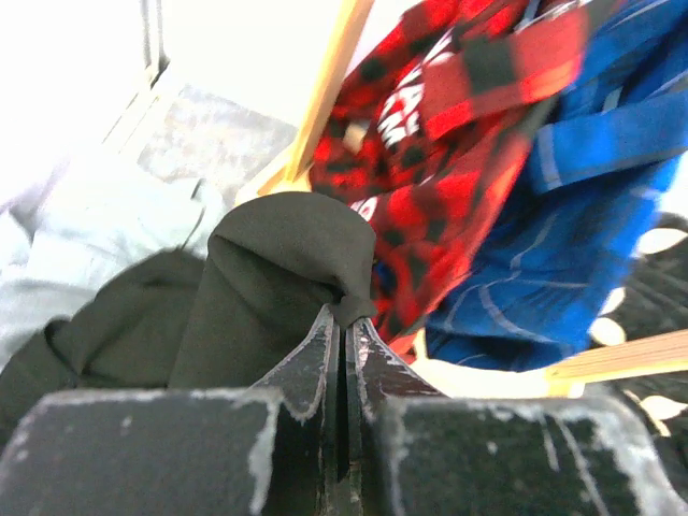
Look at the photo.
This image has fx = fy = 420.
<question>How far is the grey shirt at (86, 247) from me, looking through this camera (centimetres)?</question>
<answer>44.1 centimetres</answer>
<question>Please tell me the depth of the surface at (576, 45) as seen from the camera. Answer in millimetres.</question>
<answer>247 millimetres</answer>
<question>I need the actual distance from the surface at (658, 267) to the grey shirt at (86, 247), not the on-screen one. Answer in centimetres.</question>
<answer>82.8 centimetres</answer>
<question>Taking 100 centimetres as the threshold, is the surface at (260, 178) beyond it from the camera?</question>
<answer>nope</answer>
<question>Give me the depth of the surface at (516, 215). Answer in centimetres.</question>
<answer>38.2 centimetres</answer>
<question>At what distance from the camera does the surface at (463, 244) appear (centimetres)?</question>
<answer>27.2 centimetres</answer>
